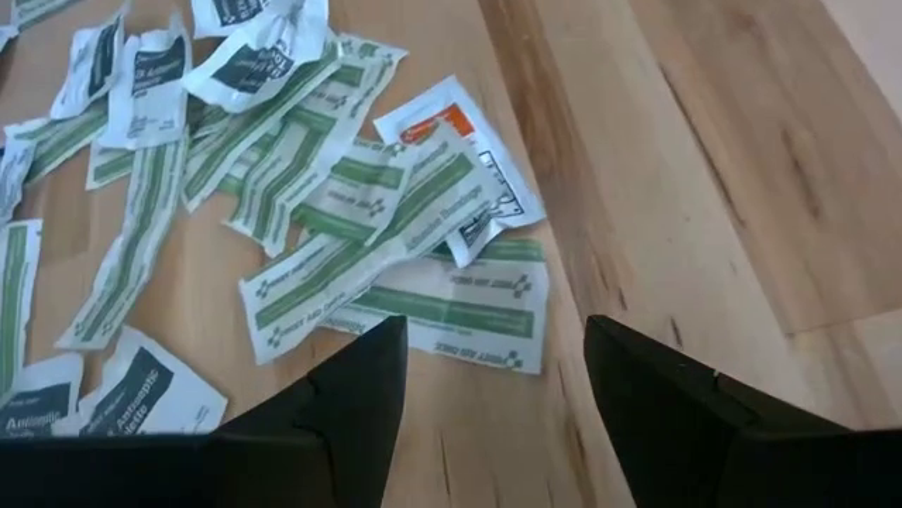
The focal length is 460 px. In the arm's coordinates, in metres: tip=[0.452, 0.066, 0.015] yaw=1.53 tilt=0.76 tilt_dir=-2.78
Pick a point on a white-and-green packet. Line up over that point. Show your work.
White-and-green packet: pixel (151, 202)
Spot straight below the gripper: (520, 340)
Gap right in the picture ≈ -0.144 m
Gap up in the picture ≈ 0.059 m
Picture right, in the arm's axes = (cos(yaw), sin(yaw)) = (cos(1.53), sin(1.53)) = (0.041, 0.999)
Picture up, in the arm's axes = (-sin(yaw), cos(yaw)) = (-0.999, 0.041)
Move = gap right * picture right + gap up * picture up = -0.144 * (0.041, 0.999) + 0.059 * (-0.999, 0.041) = (-0.065, -0.141) m
Target = tip + move = (0.452, 0.066) + (-0.065, -0.141) = (0.387, -0.075) m
Length of the move = sqrt((-0.065)^2 + (-0.141)^2) = 0.155 m
Lined up before the move (within 0.02 m)? 0.155 >= 0.02, so no
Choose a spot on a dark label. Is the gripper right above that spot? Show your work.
Dark label: pixel (123, 409)
Spot straight below the gripper: (520, 340)
Gap right in the picture ≈ -0.137 m
Gap up in the picture ≈ -0.019 m
Picture right, in the arm's axes = (cos(yaw), sin(yaw)) = (cos(1.53), sin(1.53)) = (0.041, 0.999)
Picture up, in the arm's axes = (-sin(yaw), cos(yaw)) = (-0.999, 0.041)
Move = gap right * picture right + gap up * picture up = -0.137 * (0.041, 0.999) + (-0.019) * (-0.999, 0.041) = (0.013, -0.138) m
Target = tip + move = (0.452, 0.066) + (0.013, -0.138) = (0.465, -0.072) m
Length of the move = sqrt(0.013^2 + (-0.138)^2) = 0.139 m
Lined up (within 0.02 m)? 0.139 >= 0.02, so no
